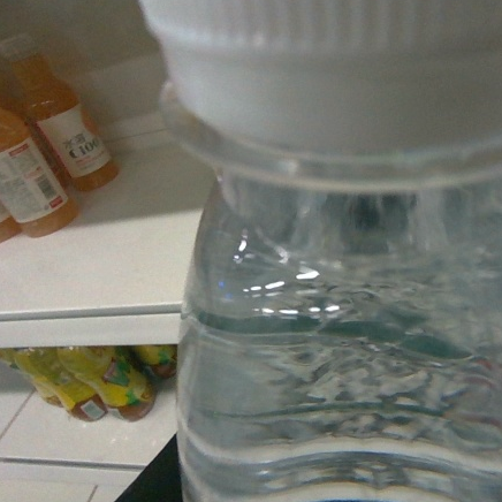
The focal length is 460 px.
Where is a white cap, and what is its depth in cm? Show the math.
Position in the image: (18, 47)
Edge pixels: (0, 54), (33, 41)
Size in pixels = √((33 - 0)² + (54 - 41)²) = 35 px
Real size ≈ 4.1 cm
Distance from the camera = focal length × real size / size in pixels = 460 × 4.1 / 35 = 53.9 cm
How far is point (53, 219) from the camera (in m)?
0.538
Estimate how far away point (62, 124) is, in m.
0.570
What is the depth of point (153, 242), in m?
0.462
